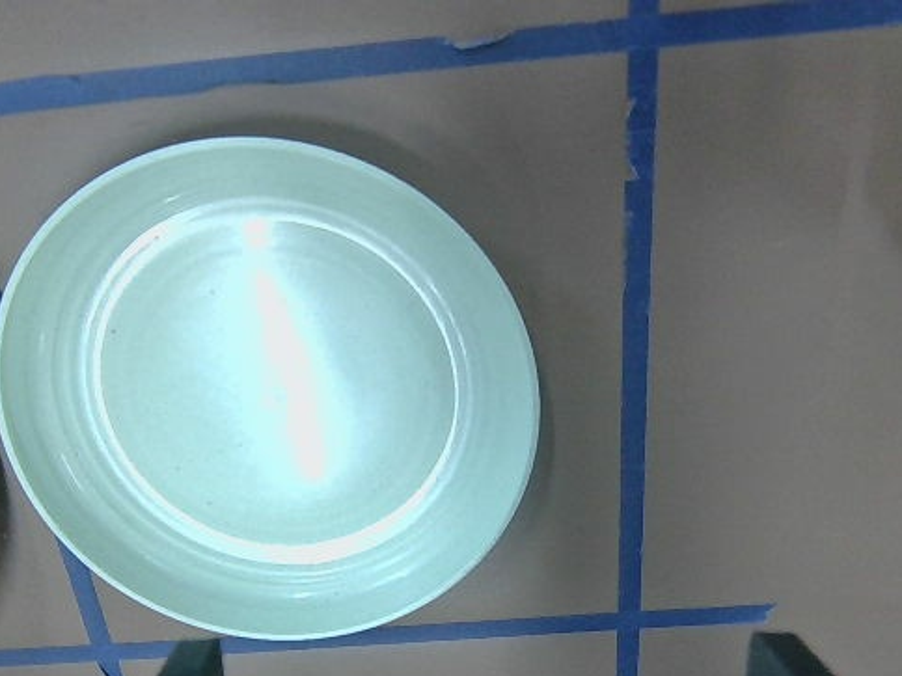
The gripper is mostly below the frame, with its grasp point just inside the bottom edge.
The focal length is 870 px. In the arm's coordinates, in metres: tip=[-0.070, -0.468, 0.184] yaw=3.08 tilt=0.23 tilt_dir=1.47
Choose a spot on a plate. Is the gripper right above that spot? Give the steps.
Plate: at (267, 390)
Going straight down, the gripper lands at: (466, 347)
Gap right in the picture ≈ -0.076 m
Gap up in the picture ≈ -0.018 m
Picture right, in the arm's axes = (cos(yaw), sin(yaw)) = (cos(3.08), sin(3.08)) = (-0.998, 0.062)
Picture up, in the arm's axes = (-sin(yaw), cos(yaw)) = (-0.062, -0.998)
Move = gap right × picture right + gap up × picture up = -0.076 × (-0.998, 0.062) + (-0.018) × (-0.062, -0.998) = (0.077, 0.013) m
Goal = tip + move = (-0.070, -0.468) + (0.077, 0.013) = (0.007, -0.455) m
Distance to move = √(0.077² + 0.013²) = 0.078 m
Lined up (within 0.02 m)? 0.078 ≥ 0.02, so no
